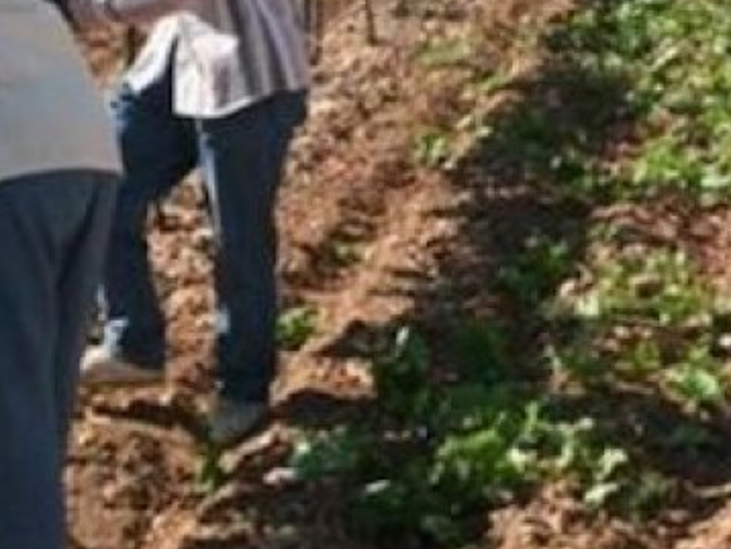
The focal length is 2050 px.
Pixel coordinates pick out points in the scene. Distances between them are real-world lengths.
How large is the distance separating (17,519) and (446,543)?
1.48 meters

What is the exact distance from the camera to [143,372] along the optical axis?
590 cm

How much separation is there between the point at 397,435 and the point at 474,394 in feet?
0.83

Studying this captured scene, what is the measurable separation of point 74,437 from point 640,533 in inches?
63.2

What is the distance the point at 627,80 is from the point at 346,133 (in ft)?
5.89

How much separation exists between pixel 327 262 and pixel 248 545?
2400mm

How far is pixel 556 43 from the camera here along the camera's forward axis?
1134cm

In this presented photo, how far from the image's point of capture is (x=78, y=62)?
410 centimetres

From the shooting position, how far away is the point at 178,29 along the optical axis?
556 cm

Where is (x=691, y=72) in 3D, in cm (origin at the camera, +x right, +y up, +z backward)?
(168, 104, -1050)

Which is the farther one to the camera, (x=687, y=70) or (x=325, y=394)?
(x=687, y=70)

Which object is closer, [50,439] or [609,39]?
[50,439]

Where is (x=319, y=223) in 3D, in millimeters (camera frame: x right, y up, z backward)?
(-173, 194, -7807)

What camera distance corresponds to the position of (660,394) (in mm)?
6133

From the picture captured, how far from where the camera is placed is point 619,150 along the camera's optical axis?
9104mm

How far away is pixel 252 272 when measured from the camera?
5642mm

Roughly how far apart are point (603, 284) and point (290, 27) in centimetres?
195

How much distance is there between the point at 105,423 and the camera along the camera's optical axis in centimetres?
588

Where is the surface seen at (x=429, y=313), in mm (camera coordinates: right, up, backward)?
(214, -129, -6838)

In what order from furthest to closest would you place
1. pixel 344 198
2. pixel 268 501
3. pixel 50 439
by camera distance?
1. pixel 344 198
2. pixel 268 501
3. pixel 50 439

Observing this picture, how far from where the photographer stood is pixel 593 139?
9.28 m

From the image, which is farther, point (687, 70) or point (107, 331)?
point (687, 70)

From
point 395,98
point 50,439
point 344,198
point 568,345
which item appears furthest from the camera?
point 395,98
